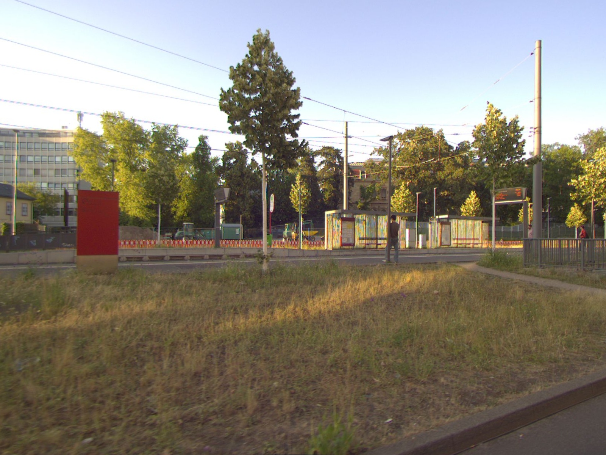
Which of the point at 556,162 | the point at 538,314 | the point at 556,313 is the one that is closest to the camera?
the point at 538,314

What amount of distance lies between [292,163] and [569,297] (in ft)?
23.2

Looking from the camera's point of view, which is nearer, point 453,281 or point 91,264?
point 91,264

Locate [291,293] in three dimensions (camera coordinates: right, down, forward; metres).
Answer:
(-0.24, 1.31, 7.66)

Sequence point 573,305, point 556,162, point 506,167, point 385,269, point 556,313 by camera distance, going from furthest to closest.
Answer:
1. point 556,162
2. point 506,167
3. point 385,269
4. point 573,305
5. point 556,313

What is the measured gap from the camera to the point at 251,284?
8.30m

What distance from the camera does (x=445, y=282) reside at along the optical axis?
9.72m

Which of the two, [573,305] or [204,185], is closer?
[573,305]

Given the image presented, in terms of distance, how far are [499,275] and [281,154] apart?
7.72m

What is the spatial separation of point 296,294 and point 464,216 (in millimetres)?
31292

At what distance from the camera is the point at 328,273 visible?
9.97 metres

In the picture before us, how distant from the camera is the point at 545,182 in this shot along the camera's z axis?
263 feet

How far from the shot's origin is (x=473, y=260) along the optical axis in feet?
50.1

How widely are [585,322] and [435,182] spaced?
66.9m

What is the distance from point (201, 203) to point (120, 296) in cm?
5995

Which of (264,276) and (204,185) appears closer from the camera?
(264,276)

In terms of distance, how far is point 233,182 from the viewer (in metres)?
67.5

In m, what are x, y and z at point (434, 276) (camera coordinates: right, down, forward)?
(3.71, 1.33, 10.61)

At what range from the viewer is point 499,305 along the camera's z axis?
6.82m

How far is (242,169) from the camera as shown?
6698 centimetres

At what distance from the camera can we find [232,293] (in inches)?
285

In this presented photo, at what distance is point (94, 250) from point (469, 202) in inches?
1428

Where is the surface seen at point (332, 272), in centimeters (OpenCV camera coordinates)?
(80, 116, 1011)
